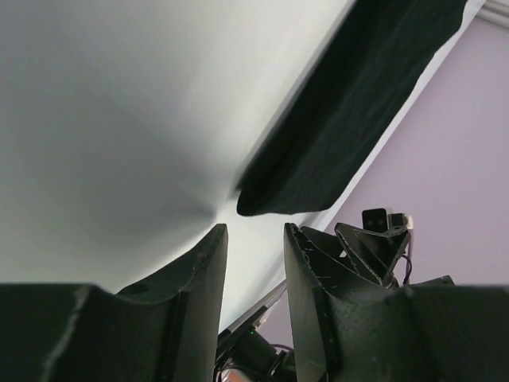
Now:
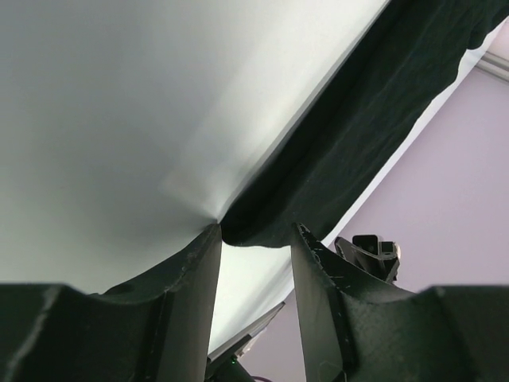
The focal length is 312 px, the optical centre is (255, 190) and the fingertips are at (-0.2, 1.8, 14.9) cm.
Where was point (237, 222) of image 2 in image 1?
[249, 193]
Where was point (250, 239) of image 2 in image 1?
[264, 207]
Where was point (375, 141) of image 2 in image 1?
[380, 99]
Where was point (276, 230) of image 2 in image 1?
[287, 196]
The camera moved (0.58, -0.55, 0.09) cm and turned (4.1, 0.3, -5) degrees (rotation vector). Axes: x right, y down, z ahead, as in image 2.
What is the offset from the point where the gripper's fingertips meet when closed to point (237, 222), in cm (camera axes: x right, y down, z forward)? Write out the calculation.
In image 1: (249, 193)
Lens distortion: small, but the point shifts too little to triangulate reliably
Depth by eye ≈ 16.6 cm
Right of the camera = (x - centre x) × depth / focal length = (237 - 255) × 16.6 / 312 = -1.0 cm
Down from the camera = (y - centre y) × depth / focal length = (222 - 190) × 16.6 / 312 = 1.7 cm
Offset = (right, down, depth) - fingertips = (-1.0, 1.7, 16.6) - (-0.2, 1.8, 14.9) = (-0.8, -0.1, 1.7) cm
Is that point where the fingertips would close? maybe
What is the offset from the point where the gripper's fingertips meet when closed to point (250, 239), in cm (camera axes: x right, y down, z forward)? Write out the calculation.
In image 1: (264, 207)
Lens distortion: small
With the camera's turn undone = (264, 207) rotated by (-4.1, -0.3, 5) degrees = (260, 230)
Disparity in x = 260 - 250 = 10 px
Pixels from centre = 260 - 255 = 5 px
Depth = (focal length × move right - pixels from centre × move ahead) / disparity = (312 × 0.58 - 5 × 0.09) / 10 = (180.96 - 0.45) / 10 = 180.51 / 10 = 18.1 cm
Right of the camera = (x - centre x) × depth / focal length = (250 - 255) × 18.1 / 312 = -0.3 cm
Down from the camera = (y - centre y) × depth / focal length = (239 - 190) × 18.1 / 312 = 2.8 cm
Offset = (right, down, depth) - fingertips = (-0.3, 2.8, 18.1) - (-0.2, 1.8, 14.9) = (-0.1, 1.0, 3.2) cm
Is that point where the fingertips would close? no
